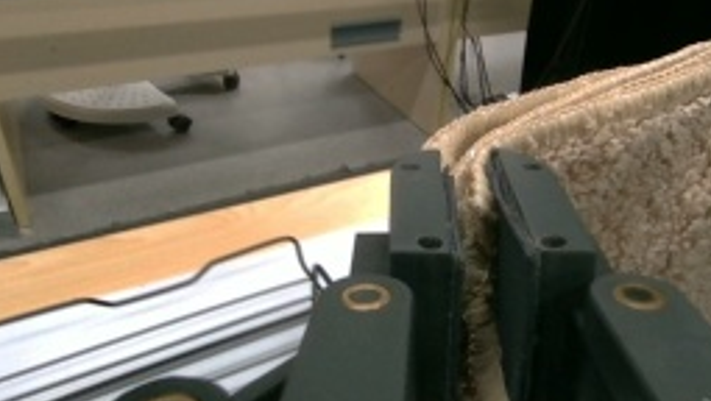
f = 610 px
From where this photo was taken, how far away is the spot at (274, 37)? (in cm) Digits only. 152.8
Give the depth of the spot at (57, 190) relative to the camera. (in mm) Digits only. 1610
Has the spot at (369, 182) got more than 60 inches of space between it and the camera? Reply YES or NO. NO
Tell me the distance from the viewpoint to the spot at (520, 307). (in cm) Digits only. 7.9
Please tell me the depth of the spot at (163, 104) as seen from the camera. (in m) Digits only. 1.822
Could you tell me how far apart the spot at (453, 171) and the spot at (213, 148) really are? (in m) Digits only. 1.766
